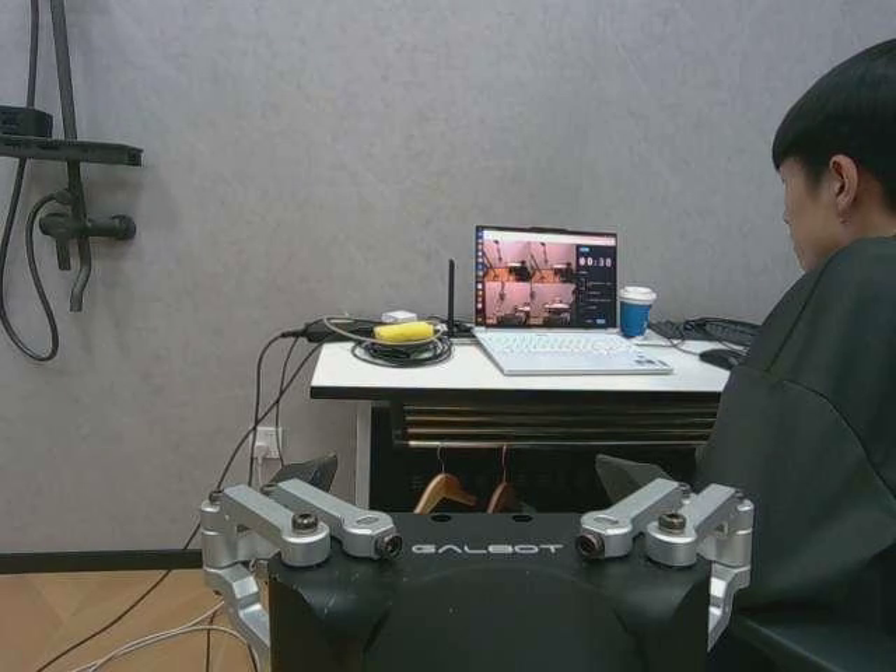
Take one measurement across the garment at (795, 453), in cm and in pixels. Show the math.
Real span ≈ 28.4 cm
Edges: (795, 283), (795, 601)
Apparent span = 601 - 283 = 318 px
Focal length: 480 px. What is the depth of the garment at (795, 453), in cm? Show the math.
Distance from the camera = focal length × real span / apparent span = 480 × 28.4 / 318 = 42.9 cm
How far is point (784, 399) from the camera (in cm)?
41.1
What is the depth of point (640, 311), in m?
1.105
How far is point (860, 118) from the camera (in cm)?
47.1
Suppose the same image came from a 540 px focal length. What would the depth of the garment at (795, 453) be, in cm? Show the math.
Distance from the camera = focal length × real span / apparent span = 540 × 28.4 / 318 = 48.2 cm
